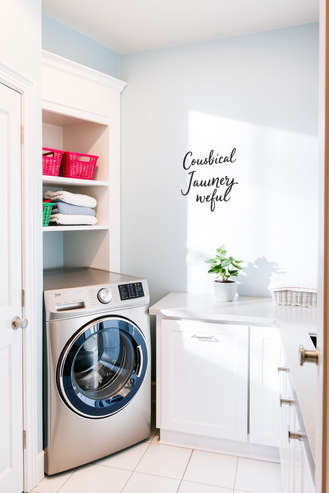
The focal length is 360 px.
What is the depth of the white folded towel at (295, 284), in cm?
202.5
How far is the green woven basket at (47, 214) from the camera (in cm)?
221.1
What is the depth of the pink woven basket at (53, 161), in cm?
226.6
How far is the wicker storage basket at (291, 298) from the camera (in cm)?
206.1
